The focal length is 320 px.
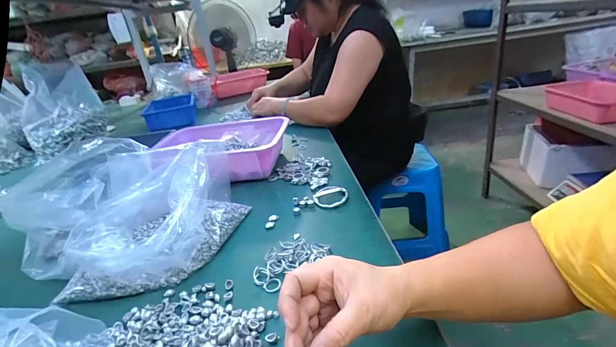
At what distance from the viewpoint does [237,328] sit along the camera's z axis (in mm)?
336

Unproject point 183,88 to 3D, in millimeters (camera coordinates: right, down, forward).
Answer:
(-528, -361, 1367)

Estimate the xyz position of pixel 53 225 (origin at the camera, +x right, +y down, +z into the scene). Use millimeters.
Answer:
(-374, 77, 474)

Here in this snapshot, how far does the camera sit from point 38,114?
113.4 cm

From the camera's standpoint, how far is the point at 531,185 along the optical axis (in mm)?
1503

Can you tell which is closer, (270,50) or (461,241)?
(461,241)

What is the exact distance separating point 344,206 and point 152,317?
0.311 meters

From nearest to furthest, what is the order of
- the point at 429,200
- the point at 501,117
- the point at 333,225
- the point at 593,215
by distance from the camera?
the point at 593,215 < the point at 333,225 < the point at 429,200 < the point at 501,117

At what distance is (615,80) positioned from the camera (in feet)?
3.495

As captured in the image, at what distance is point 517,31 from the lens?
1707mm

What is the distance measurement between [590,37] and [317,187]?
220.9 centimetres

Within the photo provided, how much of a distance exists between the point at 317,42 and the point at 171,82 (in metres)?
0.743

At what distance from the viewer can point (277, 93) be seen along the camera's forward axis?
116.0 centimetres

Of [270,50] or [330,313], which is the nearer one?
[330,313]

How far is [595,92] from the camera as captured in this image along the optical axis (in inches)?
41.01

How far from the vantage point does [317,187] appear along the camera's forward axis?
606 mm

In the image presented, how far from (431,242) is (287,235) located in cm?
89.7

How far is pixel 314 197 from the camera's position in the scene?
0.565 metres

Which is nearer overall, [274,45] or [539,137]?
[539,137]

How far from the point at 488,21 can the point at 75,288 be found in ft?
7.610

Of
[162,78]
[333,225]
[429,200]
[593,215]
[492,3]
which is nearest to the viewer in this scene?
[593,215]

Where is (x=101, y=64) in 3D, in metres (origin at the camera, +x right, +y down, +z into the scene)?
(-1.512, -0.794, 2.363)

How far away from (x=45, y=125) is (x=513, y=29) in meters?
2.066
